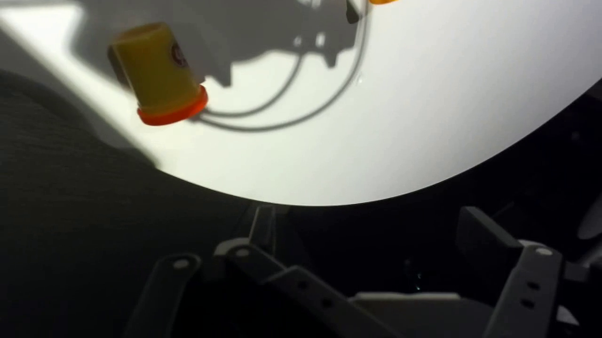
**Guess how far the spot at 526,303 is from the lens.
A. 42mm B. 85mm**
B

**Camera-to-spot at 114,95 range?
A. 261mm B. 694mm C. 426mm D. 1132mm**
A

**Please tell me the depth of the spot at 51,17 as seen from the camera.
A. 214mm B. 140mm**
A

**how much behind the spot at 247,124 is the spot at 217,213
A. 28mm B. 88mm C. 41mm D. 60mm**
D

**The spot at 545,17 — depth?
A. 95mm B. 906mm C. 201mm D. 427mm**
D

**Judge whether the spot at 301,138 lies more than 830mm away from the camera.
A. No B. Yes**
A

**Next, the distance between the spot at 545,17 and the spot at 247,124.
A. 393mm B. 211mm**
A

